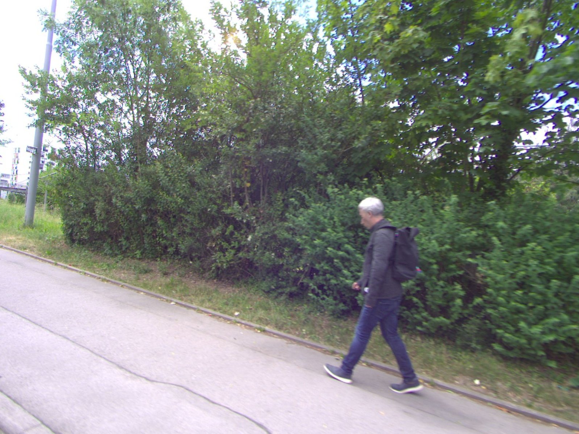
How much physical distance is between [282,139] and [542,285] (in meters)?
4.08

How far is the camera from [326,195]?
601 cm

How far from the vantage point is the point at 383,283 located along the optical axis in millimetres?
3222

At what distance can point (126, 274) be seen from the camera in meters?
7.01

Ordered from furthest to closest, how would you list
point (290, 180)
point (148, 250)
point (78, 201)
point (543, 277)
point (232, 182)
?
point (78, 201) > point (148, 250) > point (290, 180) > point (232, 182) > point (543, 277)

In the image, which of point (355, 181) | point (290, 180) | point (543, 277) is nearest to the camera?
point (543, 277)

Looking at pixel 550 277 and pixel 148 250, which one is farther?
pixel 148 250

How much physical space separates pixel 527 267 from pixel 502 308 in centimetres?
55

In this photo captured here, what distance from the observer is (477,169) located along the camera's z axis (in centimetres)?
619

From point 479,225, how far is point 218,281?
4.47 m

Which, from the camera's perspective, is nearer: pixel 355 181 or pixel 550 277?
pixel 550 277

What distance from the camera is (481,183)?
738cm

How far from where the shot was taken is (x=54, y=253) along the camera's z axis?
26.9 ft

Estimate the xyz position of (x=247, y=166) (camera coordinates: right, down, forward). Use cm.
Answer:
(-74, -85, 625)

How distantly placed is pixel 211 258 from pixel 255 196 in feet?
4.81

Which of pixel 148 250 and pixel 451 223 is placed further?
pixel 148 250

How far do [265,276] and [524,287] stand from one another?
3696 mm

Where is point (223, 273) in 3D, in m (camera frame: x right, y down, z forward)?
(-1.35, 1.10, 7.16)

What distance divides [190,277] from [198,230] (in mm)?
988

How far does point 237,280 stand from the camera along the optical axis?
267 inches

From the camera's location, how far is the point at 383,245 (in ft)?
10.9

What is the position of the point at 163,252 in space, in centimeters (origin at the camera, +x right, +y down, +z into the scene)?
(-286, 78, 791)

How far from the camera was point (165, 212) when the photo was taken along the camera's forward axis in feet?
25.4
